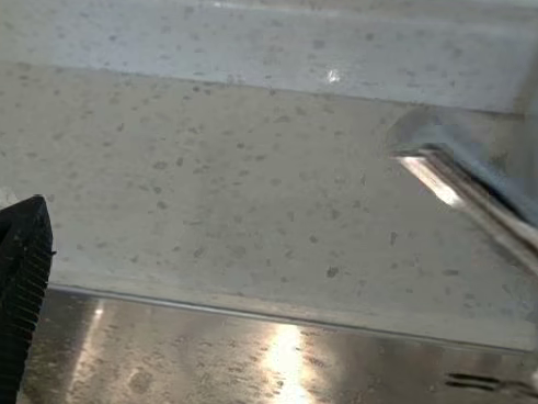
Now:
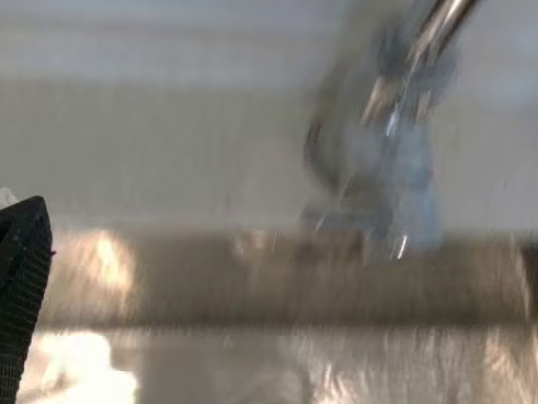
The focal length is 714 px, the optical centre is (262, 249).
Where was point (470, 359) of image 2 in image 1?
out of view
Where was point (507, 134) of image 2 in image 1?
out of view
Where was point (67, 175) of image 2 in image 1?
[98, 199]
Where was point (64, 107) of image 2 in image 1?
[117, 105]
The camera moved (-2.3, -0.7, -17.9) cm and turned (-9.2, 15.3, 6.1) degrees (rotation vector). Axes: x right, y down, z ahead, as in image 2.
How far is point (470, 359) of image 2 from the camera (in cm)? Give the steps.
Same point in image 1: out of view, so can't triangulate
Depth by eye ≈ 62.2 cm
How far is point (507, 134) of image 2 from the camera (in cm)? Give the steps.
Same point in image 1: out of view, so can't triangulate
Depth by eye ≈ 48.9 cm
